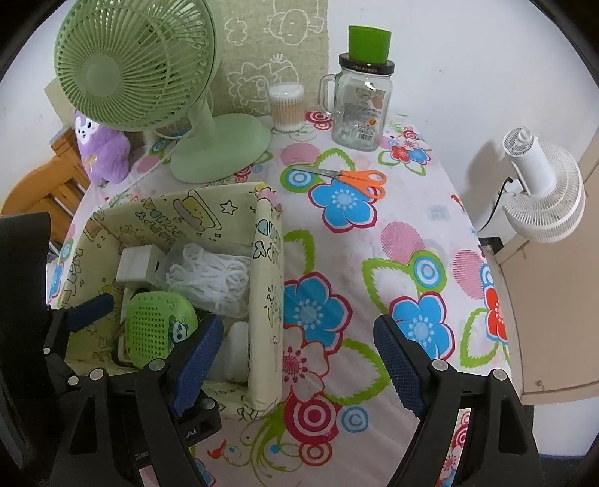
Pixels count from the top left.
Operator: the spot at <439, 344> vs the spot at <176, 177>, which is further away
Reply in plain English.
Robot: The spot at <176, 177> lies farther out.
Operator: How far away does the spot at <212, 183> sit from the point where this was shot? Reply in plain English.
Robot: It's 301 mm away.
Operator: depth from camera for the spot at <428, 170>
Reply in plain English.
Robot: Its depth is about 293 mm.
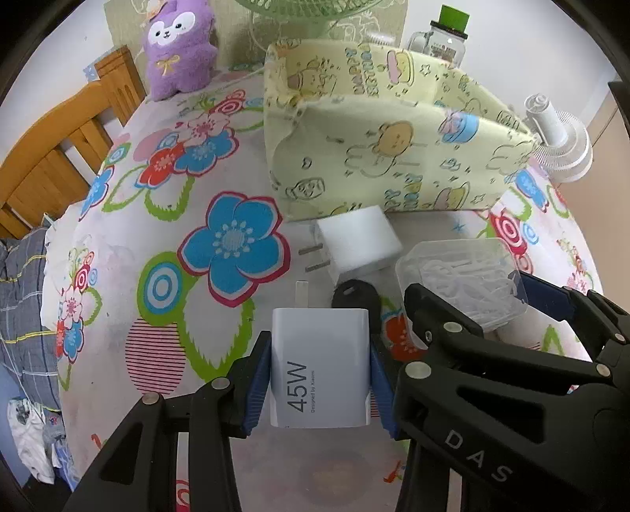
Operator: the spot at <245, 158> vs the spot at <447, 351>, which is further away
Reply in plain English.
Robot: The spot at <245, 158> lies farther out.
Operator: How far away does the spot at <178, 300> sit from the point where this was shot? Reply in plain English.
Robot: It's 151 mm away.
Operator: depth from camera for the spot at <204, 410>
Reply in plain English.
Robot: Its depth is about 59 mm.
